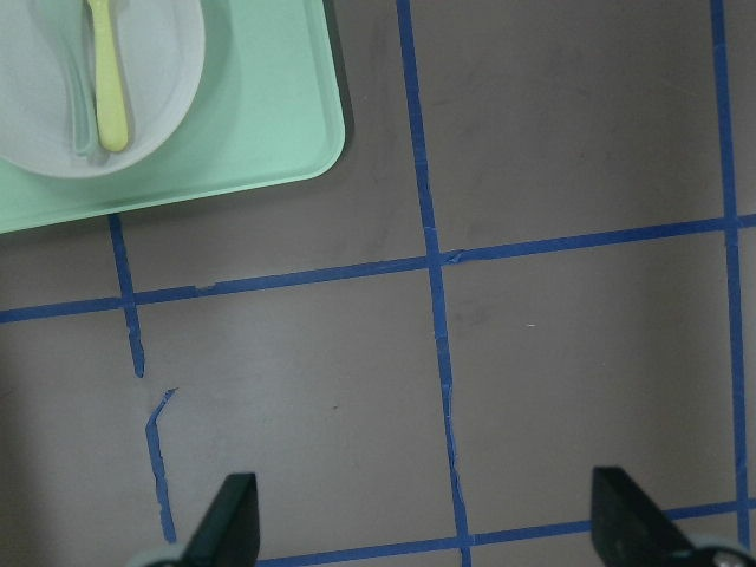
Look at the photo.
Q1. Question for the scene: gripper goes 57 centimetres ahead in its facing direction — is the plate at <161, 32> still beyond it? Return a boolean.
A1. False

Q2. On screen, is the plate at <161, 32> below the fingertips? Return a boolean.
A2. False.

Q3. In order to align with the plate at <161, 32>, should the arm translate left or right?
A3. Left.

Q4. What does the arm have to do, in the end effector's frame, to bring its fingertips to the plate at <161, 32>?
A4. 17.7 centimetres left, 21.9 centimetres up, 26.8 centimetres forward.

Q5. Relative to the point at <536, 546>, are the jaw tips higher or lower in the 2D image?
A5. Higher.

